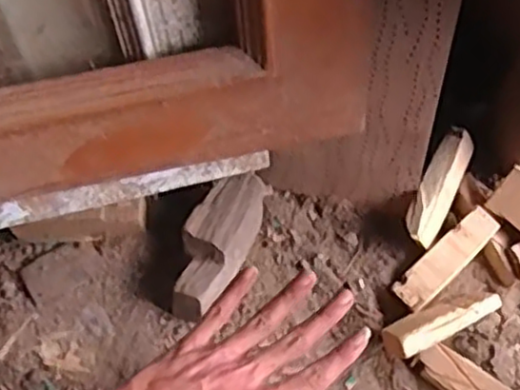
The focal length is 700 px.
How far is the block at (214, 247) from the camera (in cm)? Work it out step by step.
Opposite edges: (249, 172), (176, 317)
True span ~ 16.8 cm
Apparent span = sqrt((249 - 176)**2 + (317 - 172)**2) = 162 px
Depth = focal length * true span / apparent span = 700 * 16.8 / 162 = 72.6 cm
